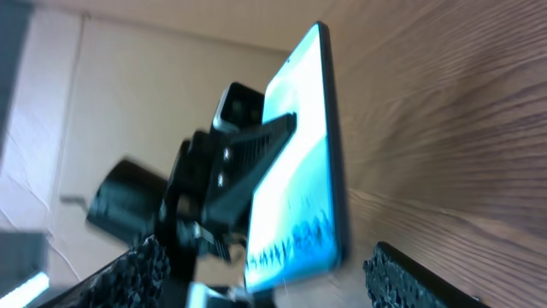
How much more must the gripper move forward for its fingers to be level with the phone at pixel (297, 243), in mm? A rough figure will do. Say it as you would aloud.
=> Thirteen millimetres
Checking alignment with the phone at pixel (297, 243): does the arm go left or right?
=> Right
